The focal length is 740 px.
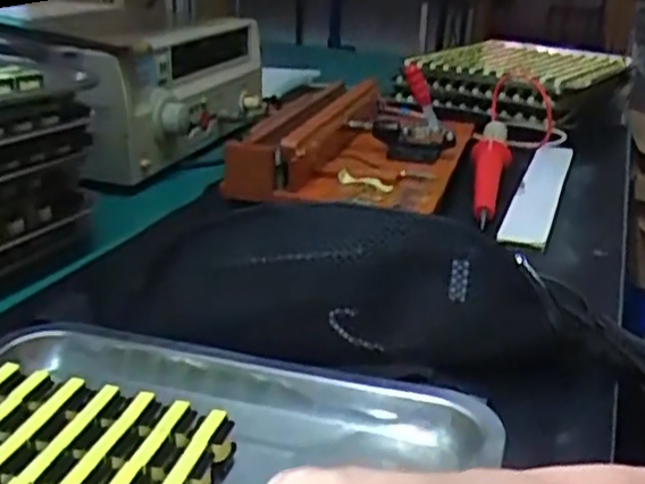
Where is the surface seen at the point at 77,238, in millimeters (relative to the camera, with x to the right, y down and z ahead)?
(-191, -3, 588)

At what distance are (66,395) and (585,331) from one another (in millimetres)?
294

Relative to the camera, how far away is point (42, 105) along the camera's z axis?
0.546m

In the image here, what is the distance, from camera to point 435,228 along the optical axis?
0.450 metres

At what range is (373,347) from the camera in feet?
1.496

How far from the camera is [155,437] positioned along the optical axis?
1.202ft

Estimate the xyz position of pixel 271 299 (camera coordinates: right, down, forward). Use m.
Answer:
(-0.035, 0.040, 0.518)

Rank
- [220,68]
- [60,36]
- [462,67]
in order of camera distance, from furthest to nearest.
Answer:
1. [462,67]
2. [220,68]
3. [60,36]

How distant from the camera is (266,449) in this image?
0.397 m

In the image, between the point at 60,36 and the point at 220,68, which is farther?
the point at 220,68

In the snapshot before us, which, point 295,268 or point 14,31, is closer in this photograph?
point 295,268

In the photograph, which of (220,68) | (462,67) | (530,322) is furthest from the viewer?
(462,67)

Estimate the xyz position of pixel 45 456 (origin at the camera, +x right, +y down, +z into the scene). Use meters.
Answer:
(-0.131, 0.102, 0.358)

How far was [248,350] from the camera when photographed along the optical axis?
0.441 m

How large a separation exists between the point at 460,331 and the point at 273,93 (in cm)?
54.5

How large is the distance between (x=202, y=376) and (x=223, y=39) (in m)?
0.409

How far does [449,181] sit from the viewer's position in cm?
72.1

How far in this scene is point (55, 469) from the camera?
350 millimetres

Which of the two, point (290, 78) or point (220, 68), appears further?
point (290, 78)

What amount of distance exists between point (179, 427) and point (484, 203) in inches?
15.84

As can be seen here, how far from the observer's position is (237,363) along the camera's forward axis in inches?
17.27

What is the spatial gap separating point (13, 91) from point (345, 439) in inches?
13.34

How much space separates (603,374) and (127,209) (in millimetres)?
442
